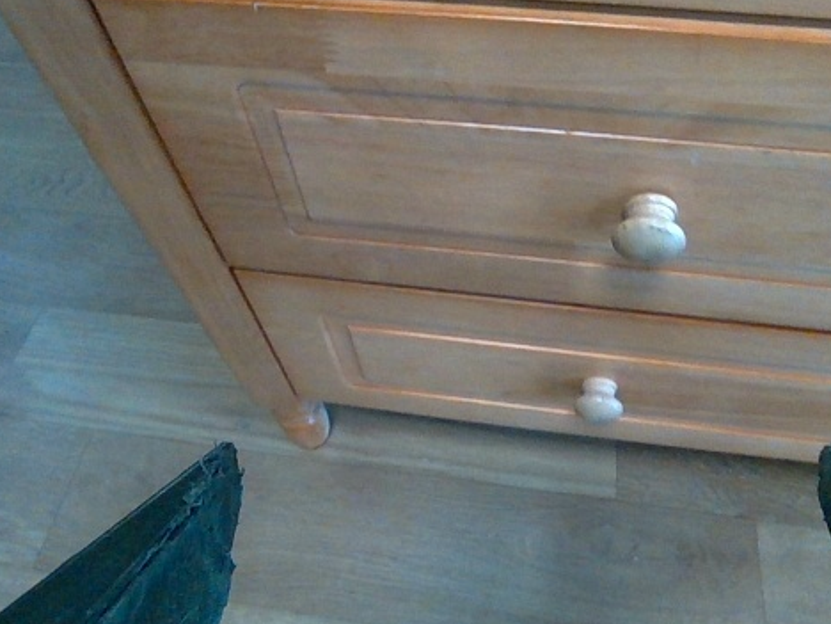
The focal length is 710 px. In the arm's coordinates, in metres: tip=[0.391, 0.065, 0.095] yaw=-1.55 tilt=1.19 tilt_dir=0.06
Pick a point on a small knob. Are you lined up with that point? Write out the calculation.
Small knob: at (599, 399)
Spot straight below the gripper: below the image
Gap right in the image: about 0.047 m
Gap up in the image: about 0.140 m
Image right, in the arm's axes = (cos(yaw), sin(yaw)) = (cos(-1.55), sin(-1.55)) = (0.021, -1.000)
Image up, in the arm's axes = (-sin(yaw), cos(yaw)) = (1.000, 0.021)
Move = gap right * image right + gap up * image up = 0.047 * (0.021, -1.000) + 0.140 * (1.000, 0.021) = (0.141, -0.044) m
Goal = tip + move = (0.391, 0.065) + (0.141, -0.044) = (0.532, 0.021) m
Distance to move = sqrt(0.141^2 + (-0.044)^2) = 0.148 m
Lined up (within 0.02 m)? 0.148 >= 0.02, so no
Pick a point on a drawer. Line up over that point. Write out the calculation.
Drawer: at (476, 180)
Spot straight below the gripper: below the image
Gap right in the image: about -0.009 m
Gap up in the image: about 0.149 m
Image right, in the arm's axes = (cos(yaw), sin(yaw)) = (cos(-1.55), sin(-1.55)) = (0.021, -1.000)
Image up, in the arm's axes = (-sin(yaw), cos(yaw)) = (1.000, 0.021)
Move = gap right * image right + gap up * image up = -0.009 * (0.021, -1.000) + 0.149 * (1.000, 0.021) = (0.149, 0.012) m
Goal = tip + move = (0.391, 0.065) + (0.149, 0.012) = (0.540, 0.077) m
Distance to move = sqrt(0.149^2 + 0.012^2) = 0.149 m
Lined up before the move (within 0.02 m)? 0.149 >= 0.02, so no
